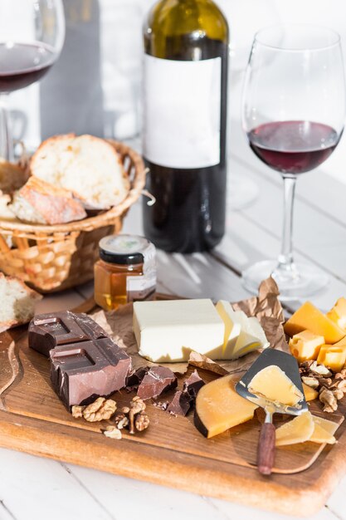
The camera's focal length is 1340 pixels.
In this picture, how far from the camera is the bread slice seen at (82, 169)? In camera coordinates, the bread slice seen at (82, 169) has a depth of 1.46 m.
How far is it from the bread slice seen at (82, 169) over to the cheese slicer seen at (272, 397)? Taking depth into account, the bread slice seen at (82, 169) and the cheese slicer seen at (272, 397) are 0.37 m apart.
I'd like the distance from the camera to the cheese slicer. Measured from the camera, the cheese slicer is 1.23 m away.
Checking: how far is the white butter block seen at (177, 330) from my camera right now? The photo places the white butter block seen at (177, 330) at a depth of 1.30 m.
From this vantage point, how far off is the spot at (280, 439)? Judging by eye, the spot at (280, 439) is 1.19 m from the camera.
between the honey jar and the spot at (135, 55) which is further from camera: In this photo, of the honey jar and the spot at (135, 55), the more distant one is the spot at (135, 55).
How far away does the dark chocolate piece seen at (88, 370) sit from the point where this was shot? The dark chocolate piece seen at (88, 370) appears at a camera distance of 1.23 m.
